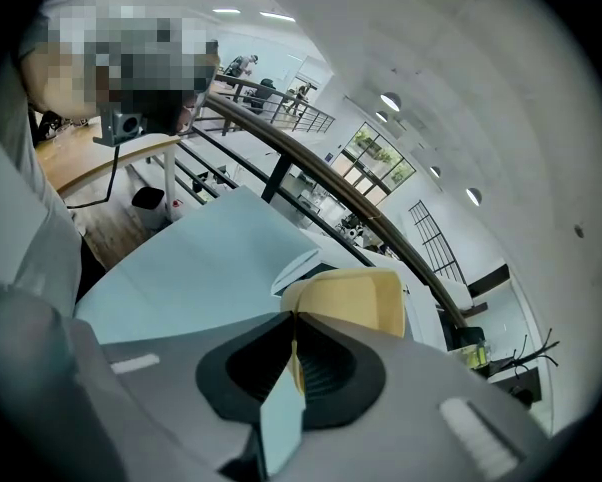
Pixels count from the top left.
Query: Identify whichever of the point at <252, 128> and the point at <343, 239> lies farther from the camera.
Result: the point at <343, 239>
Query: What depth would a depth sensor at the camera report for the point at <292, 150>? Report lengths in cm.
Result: It's 57.0 cm away.
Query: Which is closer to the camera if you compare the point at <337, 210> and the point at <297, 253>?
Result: The point at <297, 253> is nearer.
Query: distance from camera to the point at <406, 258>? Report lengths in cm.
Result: Its depth is about 67.3 cm.
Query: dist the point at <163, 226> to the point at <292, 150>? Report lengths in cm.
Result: Roughly 124.5 cm.
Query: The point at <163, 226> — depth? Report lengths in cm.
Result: That's 101.6 cm.
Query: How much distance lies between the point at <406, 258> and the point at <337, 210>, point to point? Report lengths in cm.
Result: 660.7 cm or so.
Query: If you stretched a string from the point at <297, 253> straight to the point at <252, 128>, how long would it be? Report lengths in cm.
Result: That's roughly 57.7 cm.
